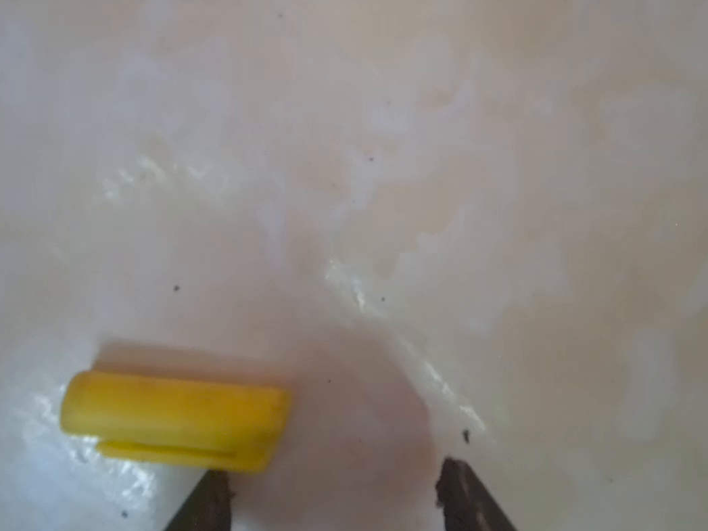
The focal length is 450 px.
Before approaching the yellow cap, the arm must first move 2.6 centimetres left and 1.6 centimetres up.
